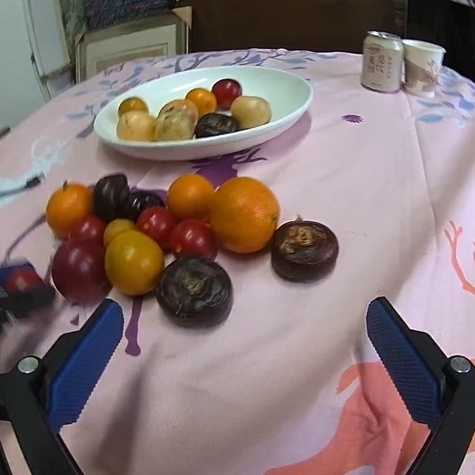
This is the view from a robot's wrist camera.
Which horizontal direction in the frame leads the paper cup to the orange at 245,209?
A. right
B. left
B

Is the dark brown fruit at 305,249 narrower than 10 cm or not?
A. Yes
B. No
A

Which horizontal direction in the frame leads the dark brown fruit at 305,249 to the paper cup?
A. right
B. left
A

Where the plate at 288,93 currently is, that's where the paper cup at 423,58 should go; what's the move in the camera's left/right, up/down and forward/back directions?
A. left by 21.2 cm, then up by 8.6 cm, then back by 0.1 cm
B. right by 21.2 cm, then up by 8.6 cm, then back by 0.1 cm
C. left by 21.2 cm, then down by 8.6 cm, then back by 0.1 cm
D. right by 21.2 cm, then down by 8.6 cm, then back by 0.1 cm
C

The plate at 288,93 is staying where it is; to get the orange at 245,209 there, must it go farther from the camera or closer to it?
A. closer
B. farther
B

To end up at the plate at 288,93, does the dark brown fruit at 305,249 have to move farther from the camera or closer to it?
A. farther
B. closer
A

Is the orange at 245,209 less than 2 cm in width?
A. No
B. Yes
A

